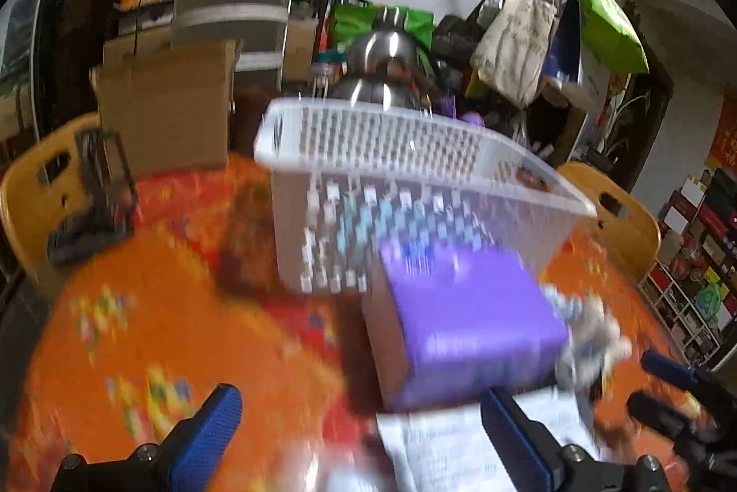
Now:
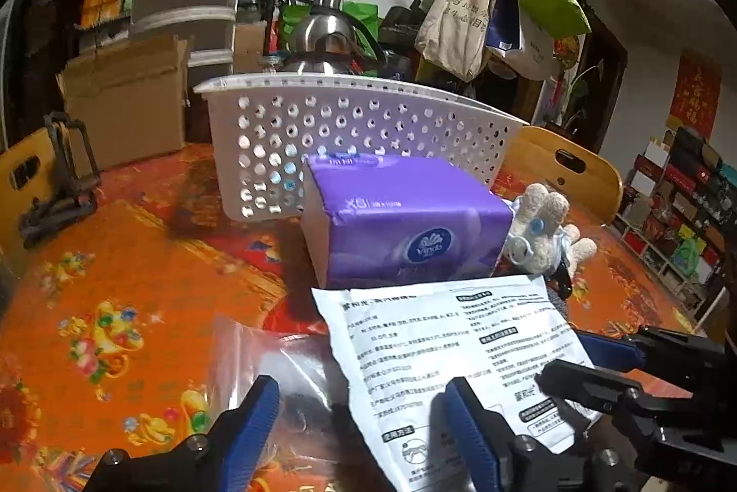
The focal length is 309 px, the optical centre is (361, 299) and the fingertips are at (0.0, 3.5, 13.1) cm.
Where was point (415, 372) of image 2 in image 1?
out of view
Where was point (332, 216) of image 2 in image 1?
[413, 357]
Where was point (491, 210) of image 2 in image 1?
[550, 336]
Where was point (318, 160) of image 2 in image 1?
[393, 262]
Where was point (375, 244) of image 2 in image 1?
[446, 379]
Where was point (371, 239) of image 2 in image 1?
[444, 376]
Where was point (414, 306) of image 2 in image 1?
[464, 441]
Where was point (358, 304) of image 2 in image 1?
[417, 440]
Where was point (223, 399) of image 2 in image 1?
out of view
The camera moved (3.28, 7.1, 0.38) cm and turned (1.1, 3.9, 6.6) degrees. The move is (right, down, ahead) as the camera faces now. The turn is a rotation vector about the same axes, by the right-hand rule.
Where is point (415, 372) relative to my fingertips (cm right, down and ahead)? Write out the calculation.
Match in image 1: out of view, so can't triangulate
Depth by eye ≈ 13.3 cm
Right of the camera ≈ 2.4 cm
Down from the camera ≈ 3.3 cm
Offset = (right, down, depth) − fingertips = (2.4, 3.3, 13.3) − (0.0, 3.5, 13.1) = (2.4, -0.2, 0.2) cm
Between the fingers? maybe
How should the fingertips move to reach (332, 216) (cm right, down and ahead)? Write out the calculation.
Match in image 1: (413, 357)
Lens distortion: small
Corrected for the turn = (413, 357) rotated by (-1.1, -3.9, -6.6) degrees = (398, 357)
Disparity in y = 357 − 216 = 141 px
Pixels from centre = 357 − 299 = 58 px
Depth = (focal length × move down − pixels from centre × move ahead) ÷ disparity = (309 × 7.1 − 58 × 0.38) ÷ 141 = (2193.9 − 22.04) ÷ 141 = 2171.86 ÷ 141 = 15.4 cm
Right of the camera ≈ -1.5 cm
Down from the camera ≈ -4.3 cm
Offset = (right, down, depth) − fingertips = (-1.5, -4.3, 15.4) − (0.0, 3.5, 13.1) = (-1.5, -7.8, 2.3) cm
Between the fingers? no
